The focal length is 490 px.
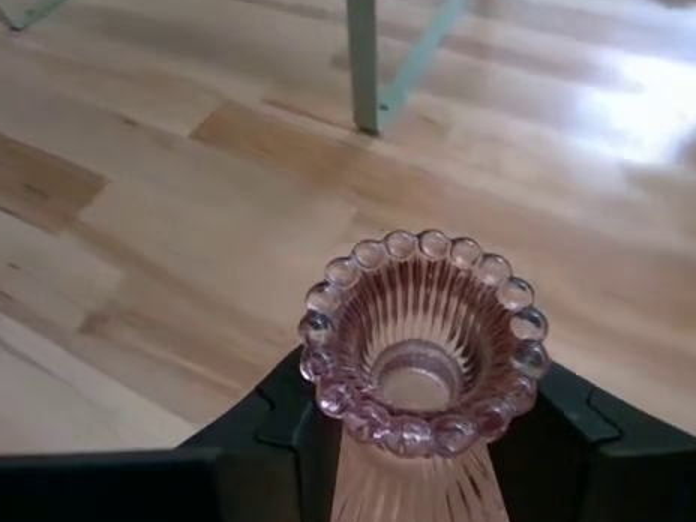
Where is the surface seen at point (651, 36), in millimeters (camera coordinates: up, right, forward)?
(146, 198, 306)

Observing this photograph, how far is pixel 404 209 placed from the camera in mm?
250

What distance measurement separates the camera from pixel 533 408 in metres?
0.07

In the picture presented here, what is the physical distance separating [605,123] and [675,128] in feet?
0.12

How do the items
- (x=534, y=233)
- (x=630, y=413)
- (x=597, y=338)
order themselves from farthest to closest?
1. (x=534, y=233)
2. (x=597, y=338)
3. (x=630, y=413)

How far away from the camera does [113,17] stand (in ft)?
1.23

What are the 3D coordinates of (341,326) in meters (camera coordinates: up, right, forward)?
(-0.011, -0.001, 0.081)

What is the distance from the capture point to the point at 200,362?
0.708 ft

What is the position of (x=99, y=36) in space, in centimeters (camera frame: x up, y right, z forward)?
(16.5, -18.2, 36.2)

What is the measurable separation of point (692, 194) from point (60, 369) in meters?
0.32

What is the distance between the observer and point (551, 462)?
0.07 m

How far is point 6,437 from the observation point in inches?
8.12

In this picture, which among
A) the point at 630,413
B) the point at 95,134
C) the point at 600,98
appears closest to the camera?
the point at 630,413

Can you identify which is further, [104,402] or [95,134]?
[95,134]

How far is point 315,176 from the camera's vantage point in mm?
268

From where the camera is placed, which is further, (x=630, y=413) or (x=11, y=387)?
(x=11, y=387)

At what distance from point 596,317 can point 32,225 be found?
0.950 feet

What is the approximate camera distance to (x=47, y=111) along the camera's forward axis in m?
0.32

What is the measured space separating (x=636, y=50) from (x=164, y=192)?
0.30 metres

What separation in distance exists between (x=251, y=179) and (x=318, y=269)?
2.85 inches

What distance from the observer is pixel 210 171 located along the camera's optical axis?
0.28m

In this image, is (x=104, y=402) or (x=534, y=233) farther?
(x=534, y=233)

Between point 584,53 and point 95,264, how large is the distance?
315 millimetres
